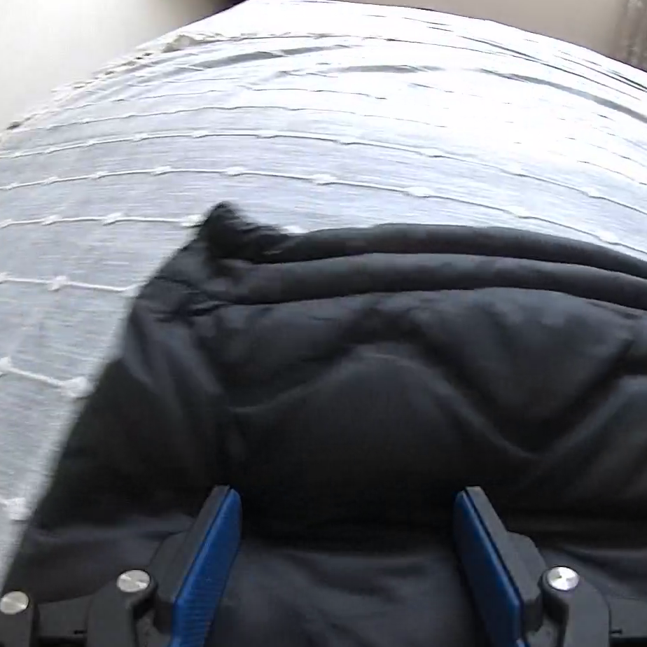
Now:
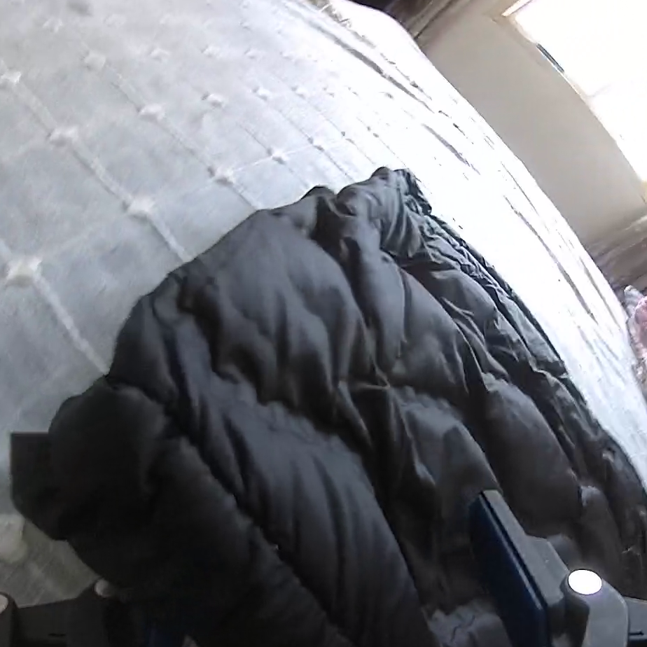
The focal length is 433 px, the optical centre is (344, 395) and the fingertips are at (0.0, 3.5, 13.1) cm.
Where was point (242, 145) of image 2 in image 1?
[92, 317]
